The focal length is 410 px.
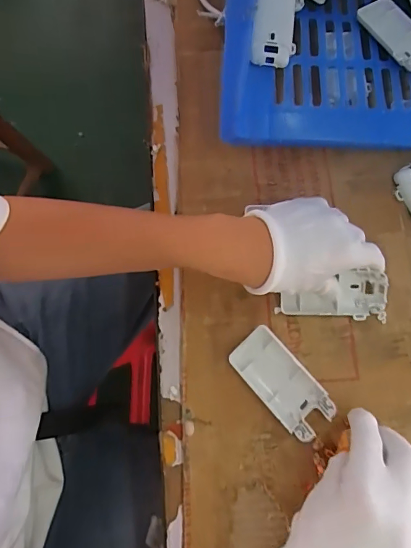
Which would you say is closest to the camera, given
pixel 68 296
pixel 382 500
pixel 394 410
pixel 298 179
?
pixel 382 500

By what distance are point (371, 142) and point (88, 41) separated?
5.071 ft

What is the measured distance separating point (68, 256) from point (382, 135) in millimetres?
316

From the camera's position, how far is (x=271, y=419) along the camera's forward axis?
1.257ft

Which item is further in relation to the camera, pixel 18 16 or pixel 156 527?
pixel 18 16

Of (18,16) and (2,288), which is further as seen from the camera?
(18,16)

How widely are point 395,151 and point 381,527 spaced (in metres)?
0.314

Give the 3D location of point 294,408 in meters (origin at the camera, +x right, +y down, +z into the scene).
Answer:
(0.080, 0.115, 0.381)

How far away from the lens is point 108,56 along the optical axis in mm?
1575

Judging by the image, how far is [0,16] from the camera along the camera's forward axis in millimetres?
1503

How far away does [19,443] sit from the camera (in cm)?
40.0

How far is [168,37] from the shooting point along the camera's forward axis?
0.446m

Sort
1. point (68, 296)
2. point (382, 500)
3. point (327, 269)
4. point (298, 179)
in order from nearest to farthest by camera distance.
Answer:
point (382, 500) → point (327, 269) → point (298, 179) → point (68, 296)

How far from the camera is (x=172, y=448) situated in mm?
389

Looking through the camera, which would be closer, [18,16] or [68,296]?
[68,296]

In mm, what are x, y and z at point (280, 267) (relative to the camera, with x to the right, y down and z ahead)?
(58, -7, 308)

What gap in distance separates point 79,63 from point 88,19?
17.5 cm

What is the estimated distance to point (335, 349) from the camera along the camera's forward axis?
15.22 inches

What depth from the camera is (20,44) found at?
1561 mm

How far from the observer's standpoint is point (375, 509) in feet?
0.895

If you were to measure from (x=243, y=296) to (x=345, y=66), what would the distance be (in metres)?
0.266

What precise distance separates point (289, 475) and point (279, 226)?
21.2 centimetres

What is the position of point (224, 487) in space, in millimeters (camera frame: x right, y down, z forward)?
(19, 173, 376)
